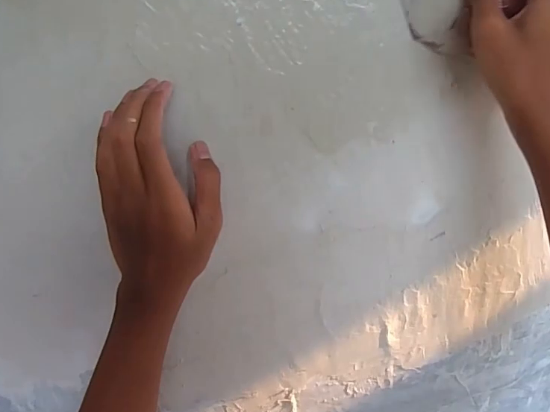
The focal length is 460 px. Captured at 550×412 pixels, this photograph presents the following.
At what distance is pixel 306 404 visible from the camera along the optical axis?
1.480 ft

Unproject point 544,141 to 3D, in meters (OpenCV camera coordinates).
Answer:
(0.165, -0.041, 0.246)

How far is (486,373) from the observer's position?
0.460 meters

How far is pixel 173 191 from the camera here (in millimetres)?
305

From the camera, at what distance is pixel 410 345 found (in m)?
0.430

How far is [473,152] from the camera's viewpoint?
35.7cm

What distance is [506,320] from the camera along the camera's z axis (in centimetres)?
43.1

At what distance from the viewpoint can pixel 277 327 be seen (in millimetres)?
406

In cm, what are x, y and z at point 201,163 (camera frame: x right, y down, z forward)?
(-5.3, -3.0, 32.6)

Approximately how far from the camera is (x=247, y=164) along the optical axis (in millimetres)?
346

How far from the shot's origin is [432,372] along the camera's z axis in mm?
451
